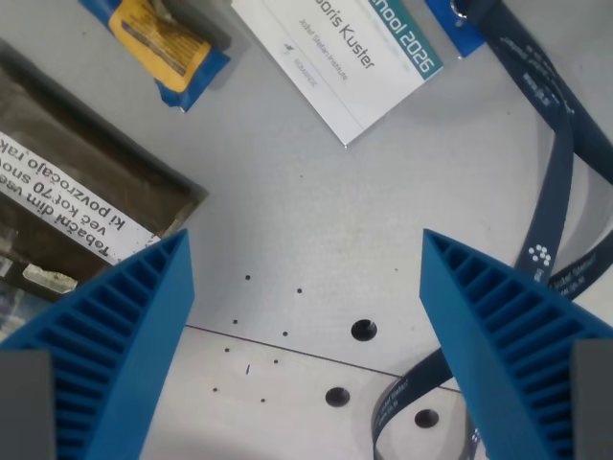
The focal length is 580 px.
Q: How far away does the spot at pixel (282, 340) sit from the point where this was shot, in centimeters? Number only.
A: 40.7
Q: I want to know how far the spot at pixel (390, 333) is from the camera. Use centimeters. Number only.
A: 40.5
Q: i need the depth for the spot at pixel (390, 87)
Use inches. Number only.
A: 13.2
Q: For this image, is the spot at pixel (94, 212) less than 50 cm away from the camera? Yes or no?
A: Yes.
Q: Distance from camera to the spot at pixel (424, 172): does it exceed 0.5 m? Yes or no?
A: No.
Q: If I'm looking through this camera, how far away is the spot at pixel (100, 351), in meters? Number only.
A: 0.104
